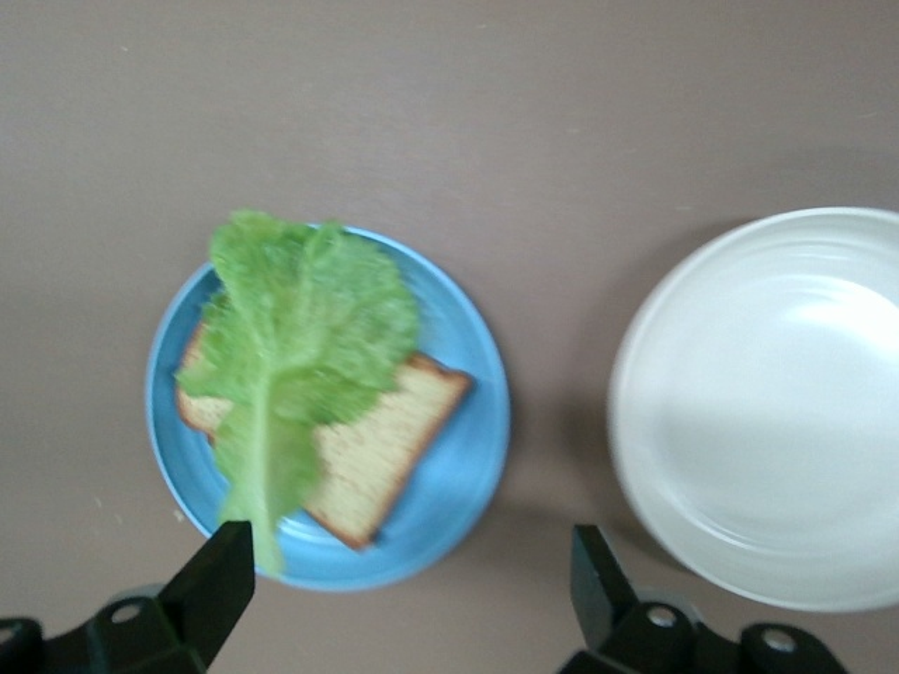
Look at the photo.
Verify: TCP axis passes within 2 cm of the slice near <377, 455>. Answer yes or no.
no

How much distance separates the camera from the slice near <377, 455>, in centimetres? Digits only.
29.1

